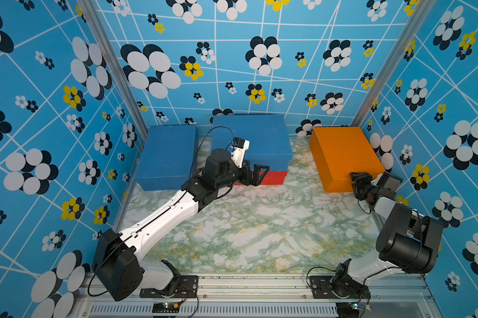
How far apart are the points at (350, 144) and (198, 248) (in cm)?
86.8
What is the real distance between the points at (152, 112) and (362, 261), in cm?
111.6
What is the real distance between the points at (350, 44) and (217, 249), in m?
1.001
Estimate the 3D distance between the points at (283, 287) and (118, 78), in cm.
110.0
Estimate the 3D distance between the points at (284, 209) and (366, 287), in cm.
39.6
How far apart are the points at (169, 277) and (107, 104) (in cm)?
73.0
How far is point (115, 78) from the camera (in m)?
0.936
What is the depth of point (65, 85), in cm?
67.2
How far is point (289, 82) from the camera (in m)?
0.993
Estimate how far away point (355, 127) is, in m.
1.147
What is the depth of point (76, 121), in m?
0.721
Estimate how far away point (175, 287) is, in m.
0.680
